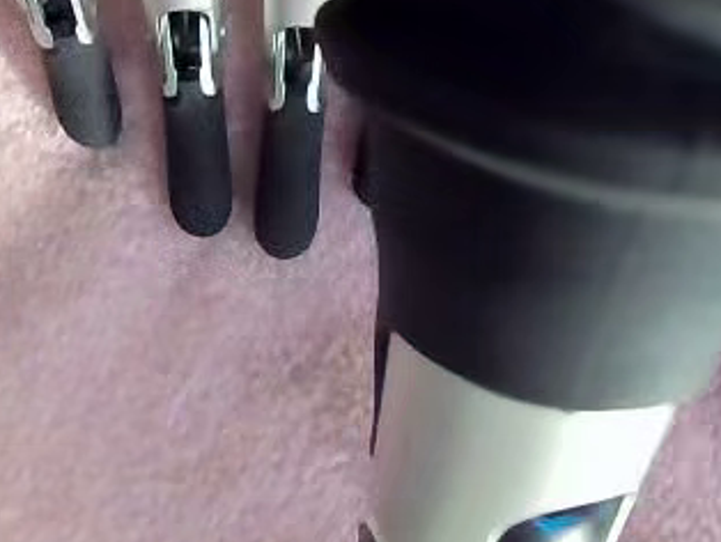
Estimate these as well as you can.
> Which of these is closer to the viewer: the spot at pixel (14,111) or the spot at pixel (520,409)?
the spot at pixel (520,409)
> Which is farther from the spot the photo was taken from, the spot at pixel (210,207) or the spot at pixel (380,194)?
the spot at pixel (210,207)
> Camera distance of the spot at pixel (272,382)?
6.6 inches
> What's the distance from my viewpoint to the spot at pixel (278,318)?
6.7 inches
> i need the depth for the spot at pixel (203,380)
6.6 inches
